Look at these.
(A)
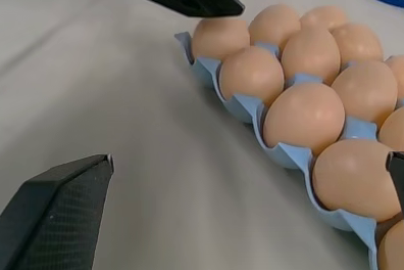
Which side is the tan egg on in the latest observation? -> Right
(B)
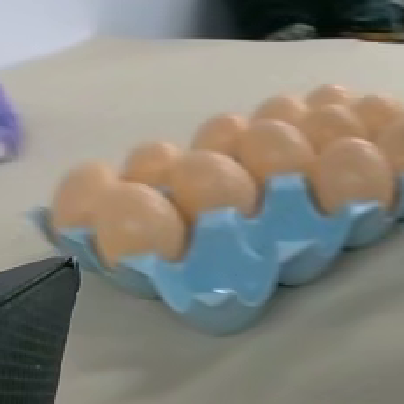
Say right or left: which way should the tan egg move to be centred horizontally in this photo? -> Right
